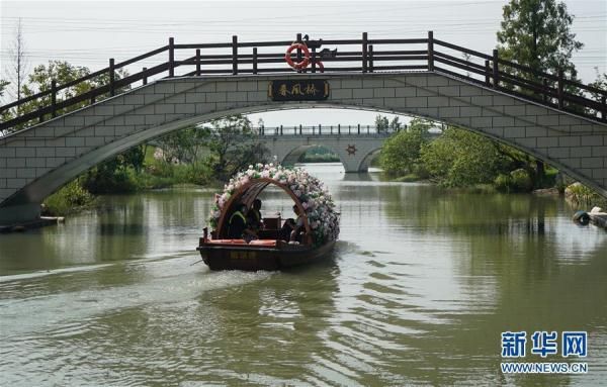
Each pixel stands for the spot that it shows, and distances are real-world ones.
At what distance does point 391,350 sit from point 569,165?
12.6 metres

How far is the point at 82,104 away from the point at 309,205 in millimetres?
16881

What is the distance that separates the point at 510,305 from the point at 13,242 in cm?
1264

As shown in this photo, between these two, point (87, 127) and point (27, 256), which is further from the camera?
point (87, 127)

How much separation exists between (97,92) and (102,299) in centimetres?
1110

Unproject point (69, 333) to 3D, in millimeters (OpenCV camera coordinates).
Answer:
(-2914, 1750, 9961)

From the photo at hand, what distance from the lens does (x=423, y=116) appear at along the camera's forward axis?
20906 millimetres

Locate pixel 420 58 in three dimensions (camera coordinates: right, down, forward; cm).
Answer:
(308, -357, 2108)

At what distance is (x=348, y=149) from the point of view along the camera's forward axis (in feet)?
255

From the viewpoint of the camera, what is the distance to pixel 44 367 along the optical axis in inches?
340

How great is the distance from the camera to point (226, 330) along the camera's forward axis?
10.2 meters

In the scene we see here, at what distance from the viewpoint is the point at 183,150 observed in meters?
55.0

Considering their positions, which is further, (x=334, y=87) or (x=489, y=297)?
(x=334, y=87)

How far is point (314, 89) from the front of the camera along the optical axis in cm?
2128

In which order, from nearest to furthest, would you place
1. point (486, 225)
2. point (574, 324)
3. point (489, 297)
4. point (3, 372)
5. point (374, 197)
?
point (3, 372) → point (574, 324) → point (489, 297) → point (486, 225) → point (374, 197)

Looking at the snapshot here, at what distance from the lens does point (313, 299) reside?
40.0 ft

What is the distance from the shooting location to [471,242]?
19531 mm

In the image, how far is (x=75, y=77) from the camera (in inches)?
1353

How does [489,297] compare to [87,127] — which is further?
[87,127]

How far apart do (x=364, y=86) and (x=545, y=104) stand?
466 cm

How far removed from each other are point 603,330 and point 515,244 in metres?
9.05

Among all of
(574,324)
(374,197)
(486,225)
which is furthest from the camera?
(374,197)

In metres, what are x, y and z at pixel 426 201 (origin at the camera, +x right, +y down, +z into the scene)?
(5.27, 0.35, 34.34)
